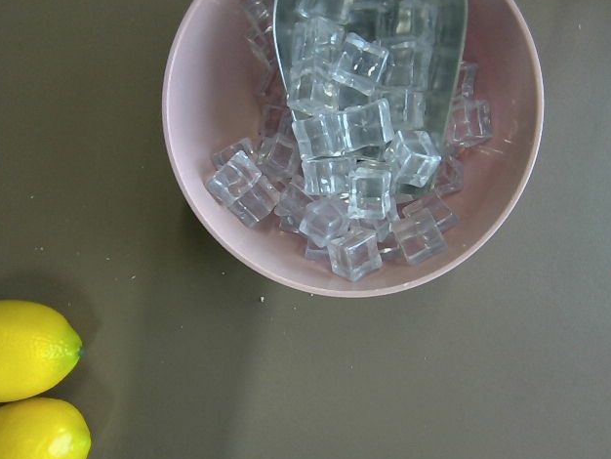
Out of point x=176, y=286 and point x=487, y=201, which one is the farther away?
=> point x=176, y=286
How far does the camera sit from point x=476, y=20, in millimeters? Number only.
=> 256
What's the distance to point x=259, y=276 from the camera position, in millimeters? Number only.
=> 342
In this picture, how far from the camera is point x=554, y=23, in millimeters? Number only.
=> 327
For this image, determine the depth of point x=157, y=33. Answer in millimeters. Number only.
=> 336
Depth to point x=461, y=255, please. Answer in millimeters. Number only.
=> 240
